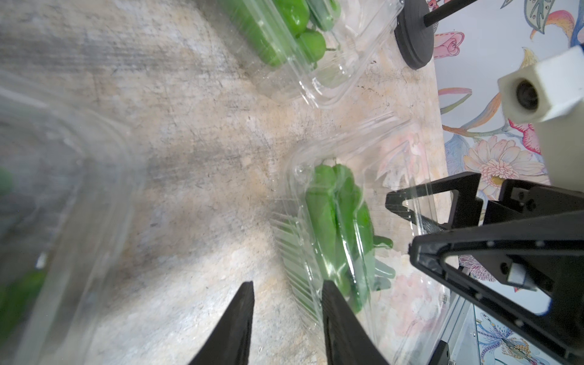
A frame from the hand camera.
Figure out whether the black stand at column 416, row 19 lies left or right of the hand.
Right
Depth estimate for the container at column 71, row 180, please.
93 millimetres
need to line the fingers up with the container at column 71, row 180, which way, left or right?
Left
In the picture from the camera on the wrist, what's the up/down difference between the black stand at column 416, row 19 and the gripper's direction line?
Up by 148 millimetres
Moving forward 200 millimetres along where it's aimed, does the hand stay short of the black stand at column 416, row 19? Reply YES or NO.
YES
